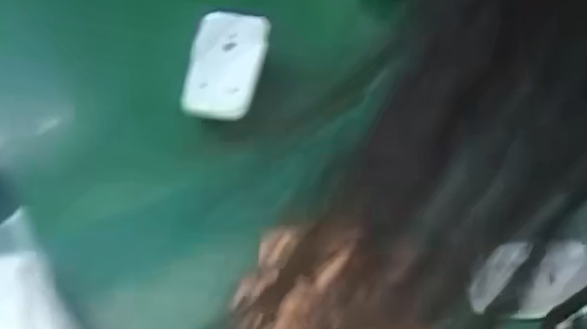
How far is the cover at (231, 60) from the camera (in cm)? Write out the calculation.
Endpoints: (237, 13), (214, 120)
True size: about 6.9 cm
Size in pixels = sqrt((237 - 214)^2 + (120 - 13)^2) = 109 px
Focal length: about 660 px
Distance from the camera = focal length * true size / size in pixels = 660 * 6.9 / 109 = 41.8 cm
